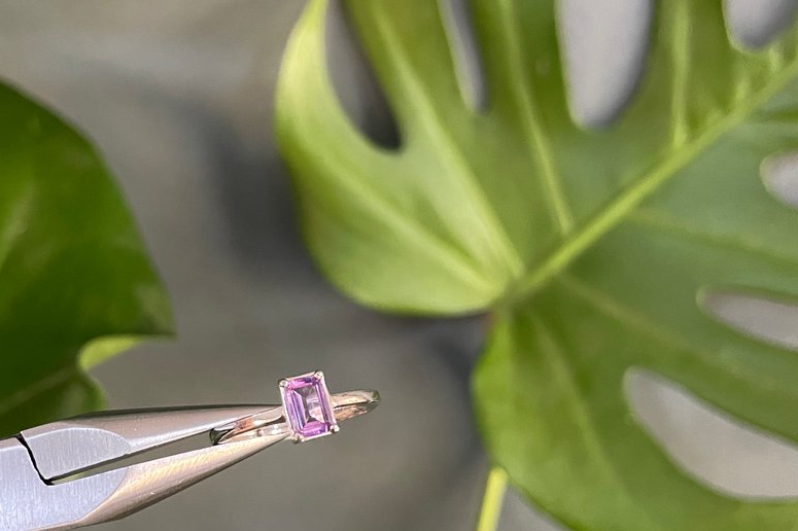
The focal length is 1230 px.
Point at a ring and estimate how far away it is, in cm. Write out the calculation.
Location: (302, 411)
Edges: (211, 434), (376, 393)
Size in pixels = sqrt((376 - 211)^2 + (434 - 393)^2) = 170 px
Real size ≈ 2.0 cm
Depth = focal length * real size / size in pixels = 1230 * 2.0 / 170 = 14.5 cm
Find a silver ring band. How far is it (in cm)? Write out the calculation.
Location: (281, 423)
Edges: (211, 437), (378, 397)
Size in pixels = sqrt((378 - 211)^2 + (437 - 397)^2) = 172 px
Real size ≈ 2.0 cm
Depth = focal length * real size / size in pixels = 1230 * 2.0 / 172 = 14.3 cm
